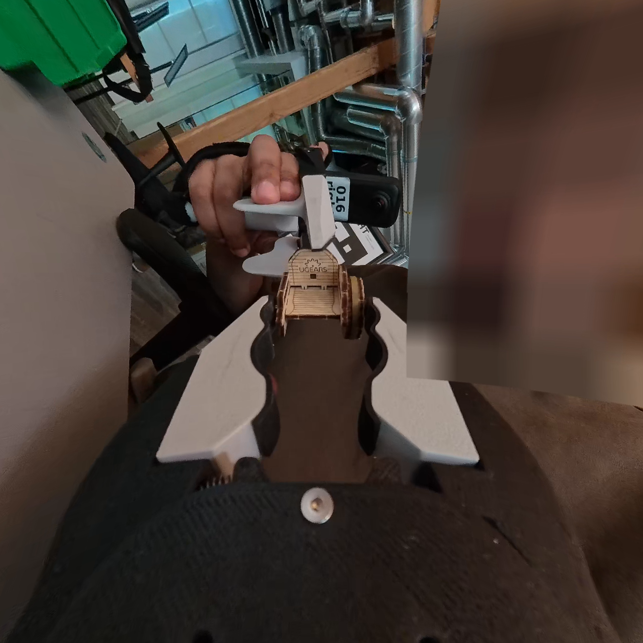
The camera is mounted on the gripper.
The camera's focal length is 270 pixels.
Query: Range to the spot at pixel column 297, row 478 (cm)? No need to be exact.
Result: It's roughly 19 centimeters from the lens.
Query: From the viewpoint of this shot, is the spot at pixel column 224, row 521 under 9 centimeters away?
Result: Yep
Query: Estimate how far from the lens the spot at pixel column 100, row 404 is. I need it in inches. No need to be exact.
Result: That's 5 inches.
